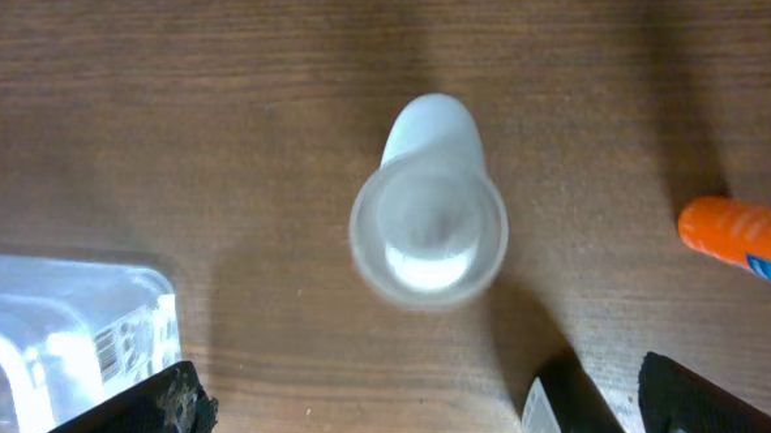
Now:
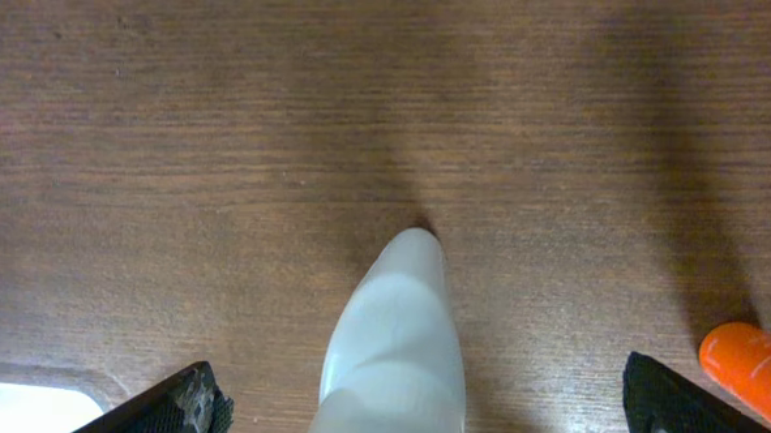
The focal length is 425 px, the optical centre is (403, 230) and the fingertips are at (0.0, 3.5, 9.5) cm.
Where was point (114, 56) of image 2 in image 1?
out of view
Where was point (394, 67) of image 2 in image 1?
out of view
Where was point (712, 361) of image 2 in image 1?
[688, 226]
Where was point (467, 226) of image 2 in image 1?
[481, 115]
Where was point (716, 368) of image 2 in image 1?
[691, 231]
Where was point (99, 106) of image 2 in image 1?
[161, 15]
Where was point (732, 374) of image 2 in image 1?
[702, 233]
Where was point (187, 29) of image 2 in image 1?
out of view
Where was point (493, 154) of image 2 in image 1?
[504, 51]
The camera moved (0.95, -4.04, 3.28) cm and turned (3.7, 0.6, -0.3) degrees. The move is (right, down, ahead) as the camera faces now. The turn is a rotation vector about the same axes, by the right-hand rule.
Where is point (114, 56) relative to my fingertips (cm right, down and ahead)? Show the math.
In image 1: out of view, so can't triangulate
Estimated depth ≈ 18.0 cm
Right of the camera ≈ -12.4 cm
Down from the camera ≈ -7.5 cm
Offset = (right, down, depth) − fingertips = (-12.4, -7.5, 18.0) − (0.0, 3.5, 9.5) = (-12.4, -11.0, 8.5) cm
Between the fingers? no
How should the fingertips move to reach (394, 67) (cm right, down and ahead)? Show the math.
In image 1: out of view, so can't triangulate
Estimated depth ≈ 17.1 cm
Right of the camera = (x − centre x) × depth / focal length = (394 − 403) × 17.1 / 425 = -0.4 cm
Down from the camera = (y − centre y) × depth / focal length = (67 − 230) × 17.1 / 425 = -6.6 cm
Offset = (right, down, depth) − fingertips = (-0.4, -6.6, 17.1) − (0.0, 3.5, 9.5) = (-0.4, -10.1, 7.6) cm
Between the fingers? no
